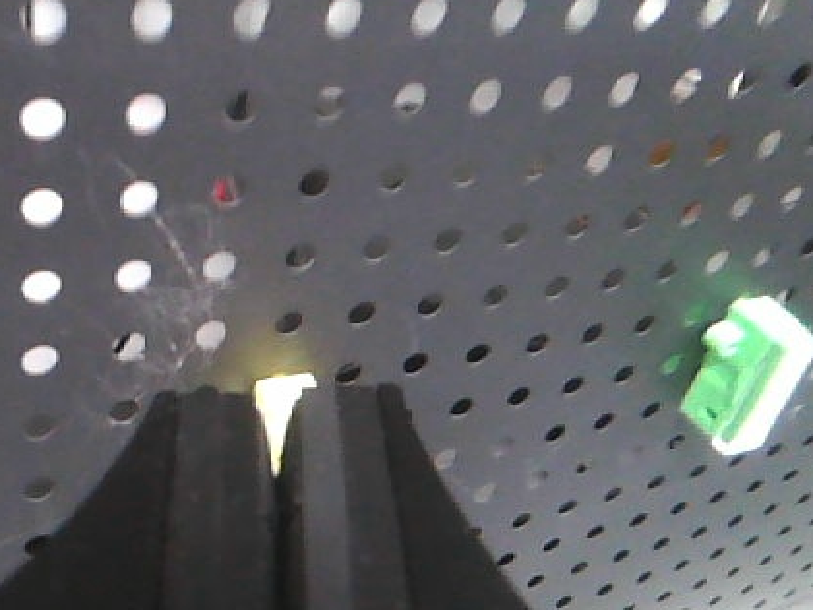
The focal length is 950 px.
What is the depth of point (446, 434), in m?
0.226
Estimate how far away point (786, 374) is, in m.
0.229
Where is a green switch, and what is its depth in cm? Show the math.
Pixel: (742, 374)
Opposite edges: (706, 434), (783, 306)
Apparent size = sqrt((783 - 706)^2 + (434 - 306)^2) = 149 px
Real size: about 3.9 cm
Distance from the camera = focal length * real size / apparent size = 950 * 3.9 / 149 = 24.9 cm
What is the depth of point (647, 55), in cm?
18.5
